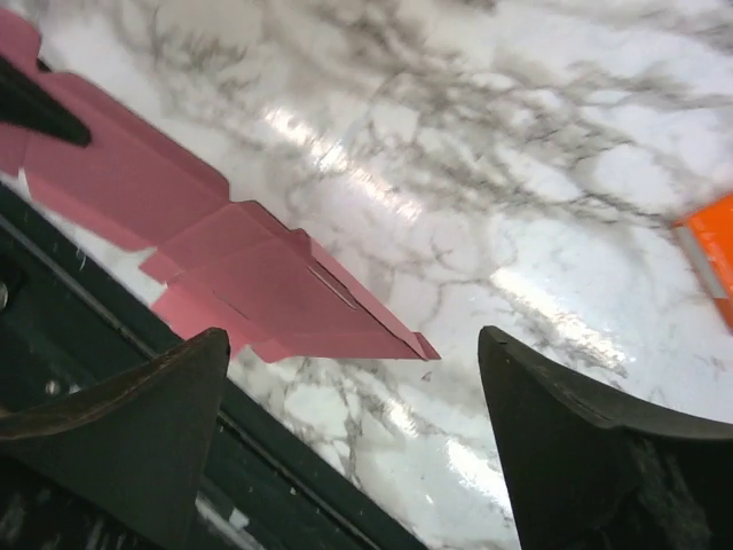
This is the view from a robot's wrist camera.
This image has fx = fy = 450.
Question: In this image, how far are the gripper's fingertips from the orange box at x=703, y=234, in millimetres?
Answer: 304 mm

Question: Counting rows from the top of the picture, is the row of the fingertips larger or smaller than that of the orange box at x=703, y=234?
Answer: larger

